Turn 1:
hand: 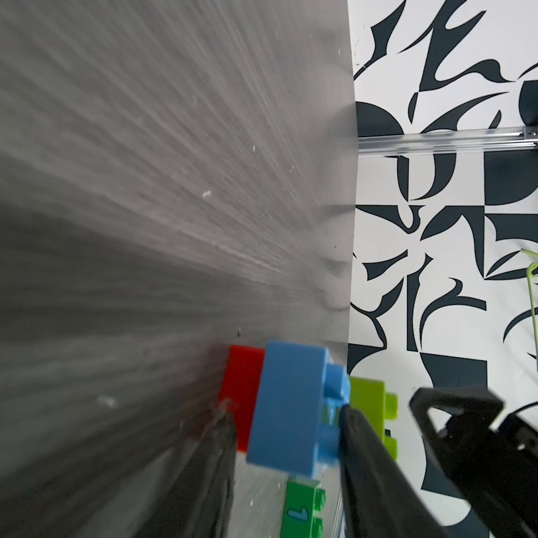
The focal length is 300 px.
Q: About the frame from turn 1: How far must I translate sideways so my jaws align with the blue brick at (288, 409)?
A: 0.1 cm right.
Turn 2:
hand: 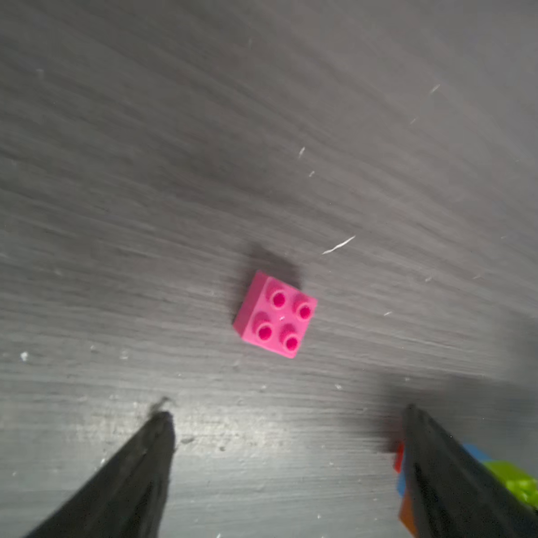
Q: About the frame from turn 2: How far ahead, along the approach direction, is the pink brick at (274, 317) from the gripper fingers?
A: 5.9 cm.
